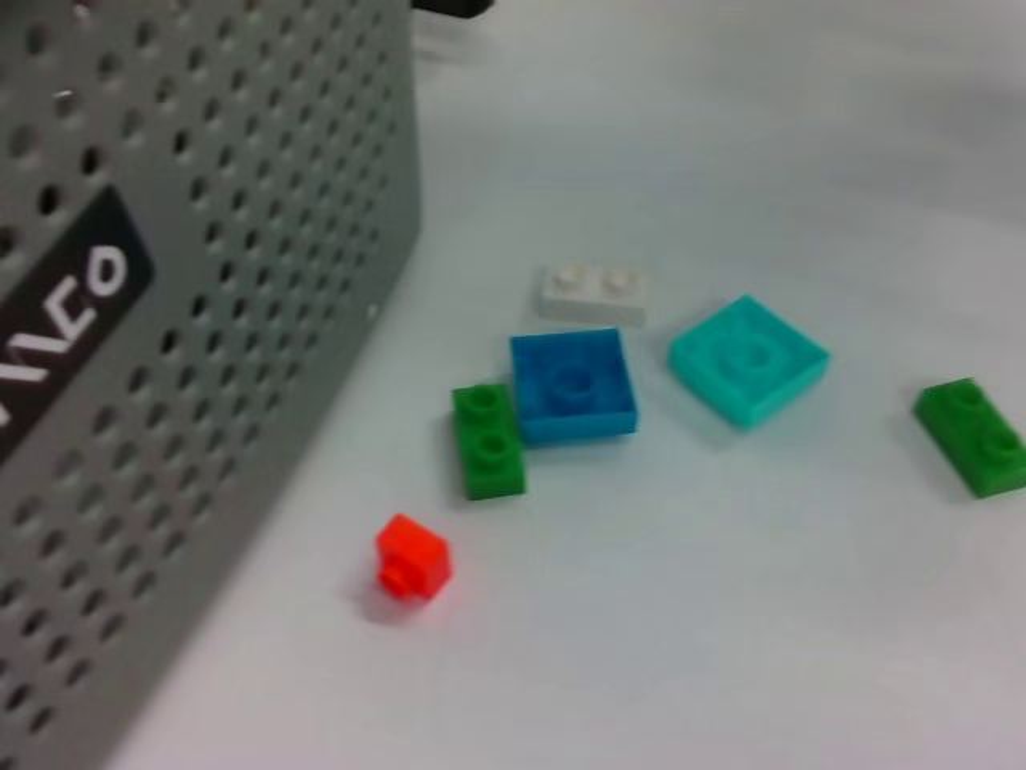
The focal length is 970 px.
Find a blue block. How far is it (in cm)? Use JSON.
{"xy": [573, 384], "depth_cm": 27.1}
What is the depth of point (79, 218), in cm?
15.3
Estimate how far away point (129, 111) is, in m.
0.157
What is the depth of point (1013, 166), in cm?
33.6
